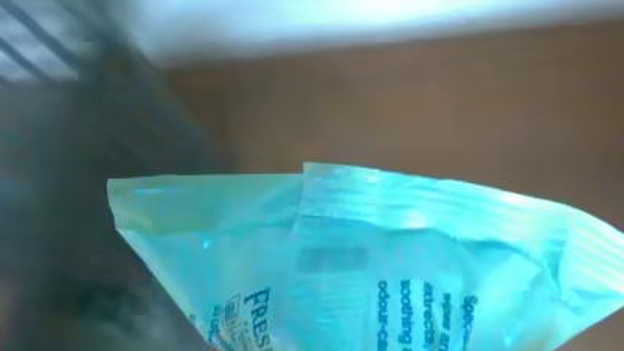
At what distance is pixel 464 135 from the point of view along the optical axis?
0.464 m

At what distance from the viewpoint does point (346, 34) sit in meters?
0.547

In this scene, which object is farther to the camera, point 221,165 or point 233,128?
point 233,128

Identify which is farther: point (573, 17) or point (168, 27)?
point (168, 27)

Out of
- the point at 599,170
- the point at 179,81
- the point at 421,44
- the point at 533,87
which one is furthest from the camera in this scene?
the point at 179,81

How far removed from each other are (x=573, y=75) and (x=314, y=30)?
271 mm

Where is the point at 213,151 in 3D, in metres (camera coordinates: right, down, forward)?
(-0.088, -0.022, 0.473)

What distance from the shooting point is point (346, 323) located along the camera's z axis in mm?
67

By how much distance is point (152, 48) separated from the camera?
0.597 m

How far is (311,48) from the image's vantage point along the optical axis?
552 mm

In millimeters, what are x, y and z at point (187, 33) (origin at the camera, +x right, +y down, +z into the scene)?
(-135, -156, 568)

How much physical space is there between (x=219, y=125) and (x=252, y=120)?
3.5 centimetres

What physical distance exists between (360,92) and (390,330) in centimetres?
46.2

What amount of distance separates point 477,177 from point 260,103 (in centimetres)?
23.9

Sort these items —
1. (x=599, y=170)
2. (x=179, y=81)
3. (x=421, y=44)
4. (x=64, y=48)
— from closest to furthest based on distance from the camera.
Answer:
(x=64, y=48) → (x=599, y=170) → (x=421, y=44) → (x=179, y=81)

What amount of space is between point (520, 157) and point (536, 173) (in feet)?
0.066

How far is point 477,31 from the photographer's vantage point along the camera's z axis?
505mm

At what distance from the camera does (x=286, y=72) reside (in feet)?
1.799

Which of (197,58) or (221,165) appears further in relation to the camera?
(197,58)

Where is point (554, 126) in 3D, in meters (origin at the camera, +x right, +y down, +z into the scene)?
(0.225, -0.045, 0.444)

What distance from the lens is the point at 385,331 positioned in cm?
6.6

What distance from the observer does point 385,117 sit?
0.495 meters

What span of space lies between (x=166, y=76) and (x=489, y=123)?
360 mm
